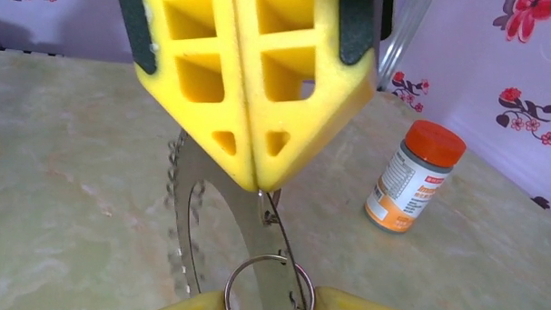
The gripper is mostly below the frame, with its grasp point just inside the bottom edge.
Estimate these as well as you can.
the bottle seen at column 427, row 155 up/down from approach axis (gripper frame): down by 4.9 centimeters
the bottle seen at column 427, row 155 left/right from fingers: right by 14.4 centimeters
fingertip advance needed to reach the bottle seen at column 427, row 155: 22.0 centimeters
